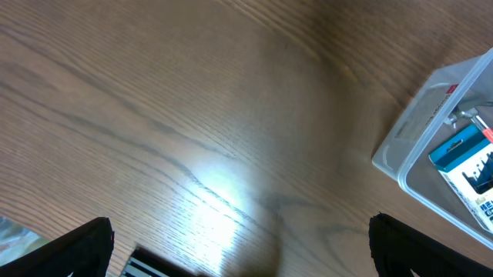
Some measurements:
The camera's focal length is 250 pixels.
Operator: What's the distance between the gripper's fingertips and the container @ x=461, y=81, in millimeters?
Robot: 299 millimeters from the fingertips.
